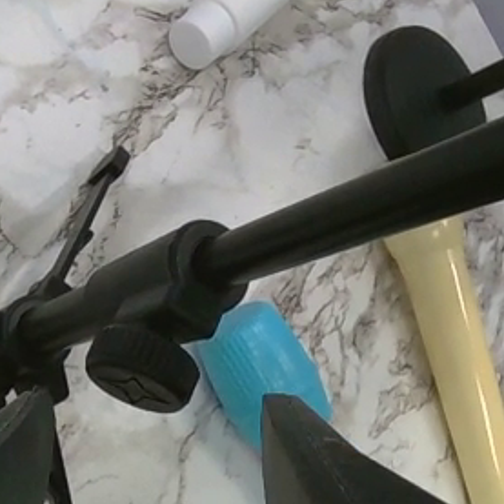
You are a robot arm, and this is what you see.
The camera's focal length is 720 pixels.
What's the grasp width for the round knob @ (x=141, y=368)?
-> 21 mm.
